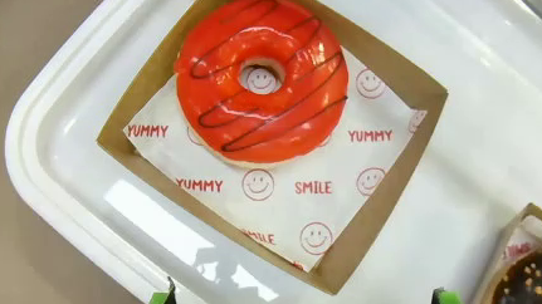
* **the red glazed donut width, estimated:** 0.087 m
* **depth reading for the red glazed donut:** 0.220 m
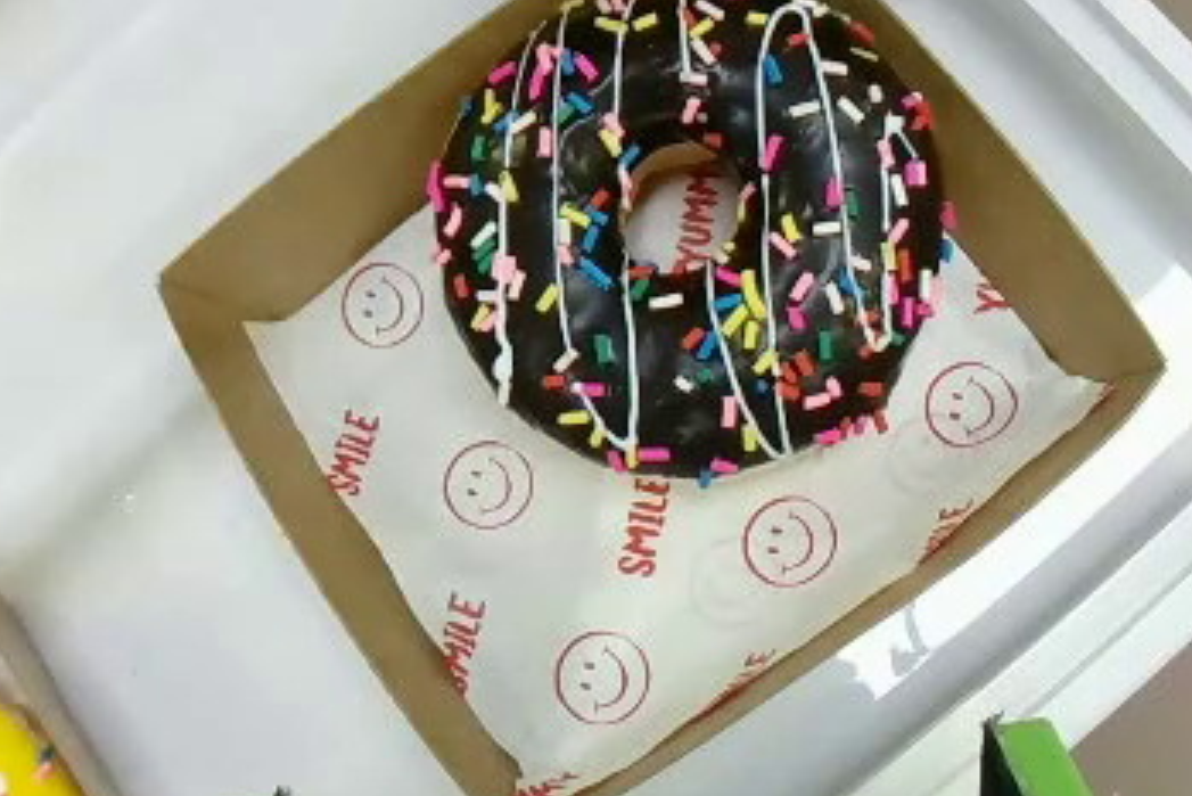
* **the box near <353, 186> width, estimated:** 0.150 m
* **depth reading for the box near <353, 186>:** 0.239 m
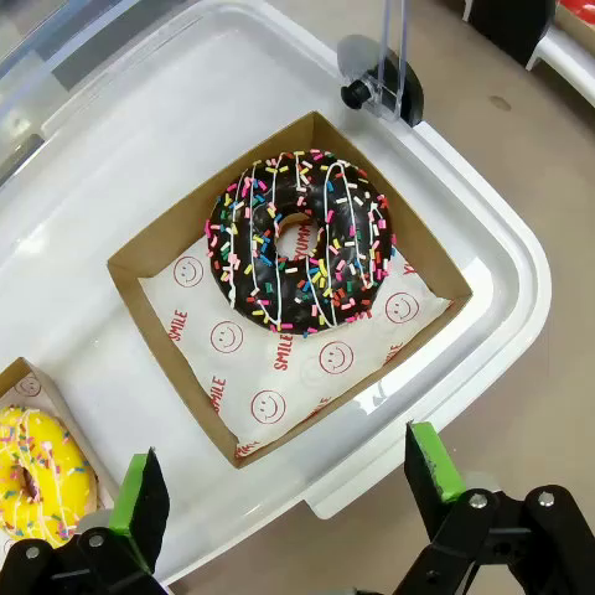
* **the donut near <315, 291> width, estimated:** 0.089 m
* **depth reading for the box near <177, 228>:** 0.239 m
